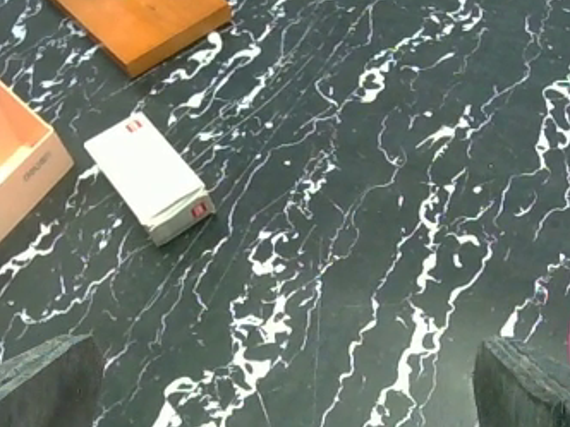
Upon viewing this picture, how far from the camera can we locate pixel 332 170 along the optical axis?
0.551 m

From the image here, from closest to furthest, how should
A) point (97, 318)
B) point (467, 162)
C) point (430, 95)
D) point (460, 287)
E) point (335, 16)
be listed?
point (460, 287)
point (97, 318)
point (467, 162)
point (430, 95)
point (335, 16)

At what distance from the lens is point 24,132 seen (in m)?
0.597

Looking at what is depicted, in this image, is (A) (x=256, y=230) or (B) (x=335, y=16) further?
(B) (x=335, y=16)

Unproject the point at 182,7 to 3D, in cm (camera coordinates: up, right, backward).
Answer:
(20.0, -9.9, -68.3)

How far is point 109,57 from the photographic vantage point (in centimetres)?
68.7

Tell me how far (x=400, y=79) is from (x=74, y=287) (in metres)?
0.326

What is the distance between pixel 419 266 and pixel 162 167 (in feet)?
0.693

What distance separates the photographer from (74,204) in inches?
22.60

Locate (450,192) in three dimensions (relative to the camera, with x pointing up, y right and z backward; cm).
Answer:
(1.5, 12.7, -51.6)

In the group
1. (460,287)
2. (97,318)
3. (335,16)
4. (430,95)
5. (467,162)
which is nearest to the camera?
(460,287)

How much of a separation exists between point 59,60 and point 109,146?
19.1cm

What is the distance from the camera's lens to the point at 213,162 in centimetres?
57.7

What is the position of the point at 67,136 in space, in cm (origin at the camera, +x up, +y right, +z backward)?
(6.9, -19.6, -62.6)

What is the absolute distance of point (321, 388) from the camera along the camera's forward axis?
1.431 feet

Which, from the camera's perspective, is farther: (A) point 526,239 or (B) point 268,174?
(B) point 268,174

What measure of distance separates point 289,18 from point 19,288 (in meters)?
0.360

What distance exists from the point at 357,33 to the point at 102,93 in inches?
9.74

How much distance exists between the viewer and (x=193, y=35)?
2.209ft

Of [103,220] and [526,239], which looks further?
[103,220]

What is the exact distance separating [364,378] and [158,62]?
15.12 inches

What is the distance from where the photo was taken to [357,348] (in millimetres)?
449

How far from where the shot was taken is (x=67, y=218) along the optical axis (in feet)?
1.856
